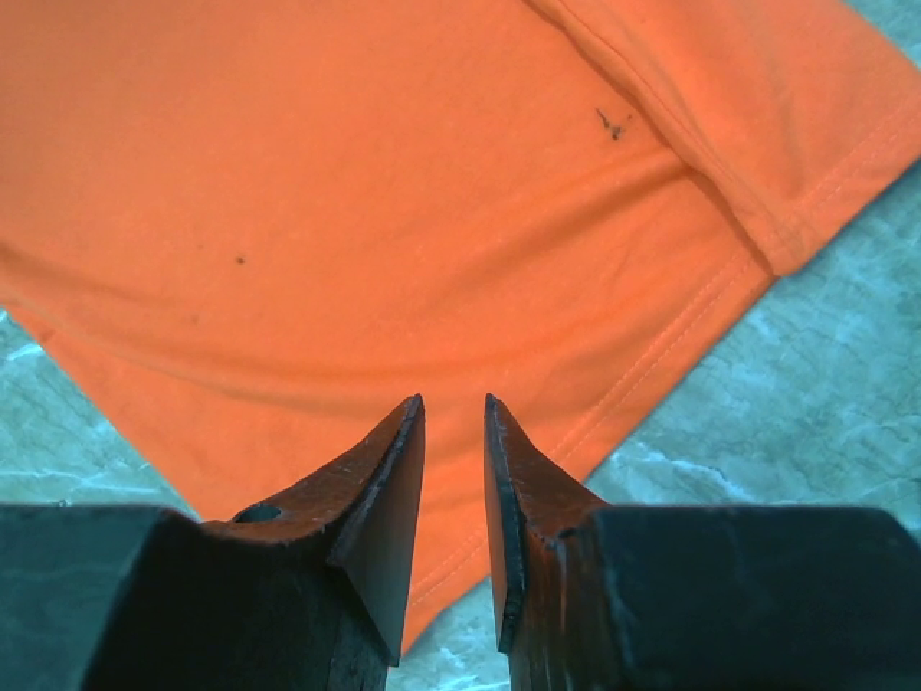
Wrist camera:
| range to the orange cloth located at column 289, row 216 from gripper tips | 15.8 cm. |
